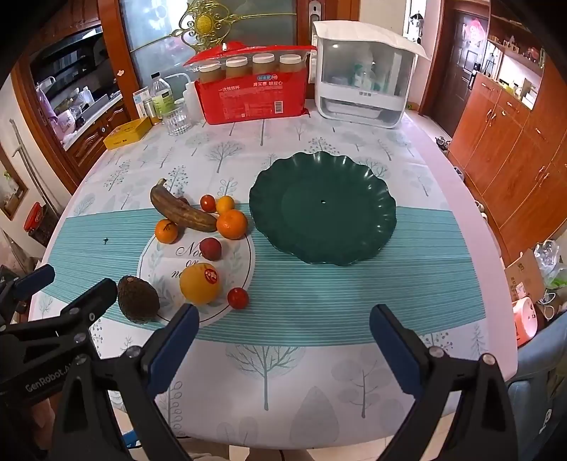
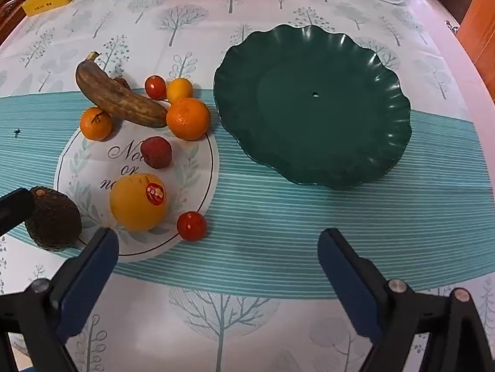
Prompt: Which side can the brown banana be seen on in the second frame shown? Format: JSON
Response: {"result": "left"}

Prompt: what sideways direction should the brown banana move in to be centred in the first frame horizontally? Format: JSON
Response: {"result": "right"}

